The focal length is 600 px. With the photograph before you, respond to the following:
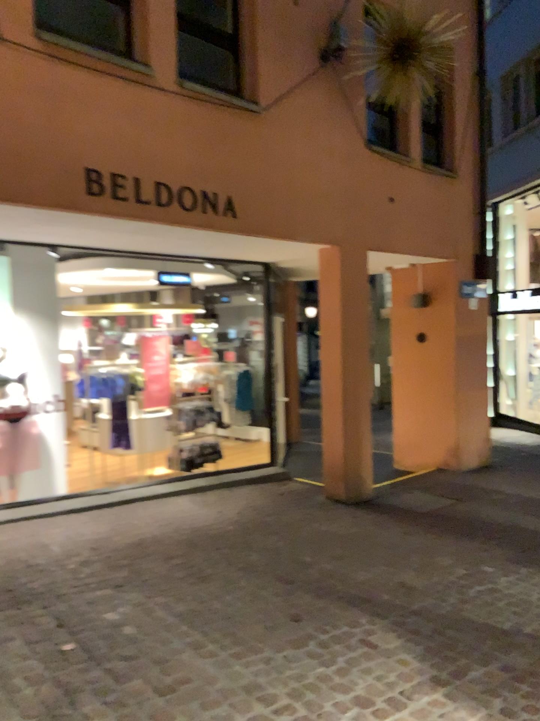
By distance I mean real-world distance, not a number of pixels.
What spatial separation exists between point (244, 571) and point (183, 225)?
251 centimetres

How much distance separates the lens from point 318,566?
421cm

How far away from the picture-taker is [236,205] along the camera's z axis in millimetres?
4883

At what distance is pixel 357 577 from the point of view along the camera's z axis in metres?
4.05

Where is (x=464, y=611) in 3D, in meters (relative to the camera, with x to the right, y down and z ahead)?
(1.16, 1.54, 3.59)

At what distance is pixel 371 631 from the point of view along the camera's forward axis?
10.7ft

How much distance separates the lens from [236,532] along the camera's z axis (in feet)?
16.0

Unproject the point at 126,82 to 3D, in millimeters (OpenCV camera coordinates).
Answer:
(-987, -1876, 4188)

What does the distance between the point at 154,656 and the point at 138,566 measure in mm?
1189

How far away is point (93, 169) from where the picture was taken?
4.00 m

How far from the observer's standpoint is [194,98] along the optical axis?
15.2 ft

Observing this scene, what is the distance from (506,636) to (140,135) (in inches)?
154

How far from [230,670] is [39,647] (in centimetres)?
93

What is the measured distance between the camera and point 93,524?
491 cm

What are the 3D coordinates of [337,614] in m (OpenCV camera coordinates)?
(0.39, 1.49, 3.45)

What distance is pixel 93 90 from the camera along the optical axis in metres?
4.00

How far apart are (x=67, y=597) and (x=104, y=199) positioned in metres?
2.51
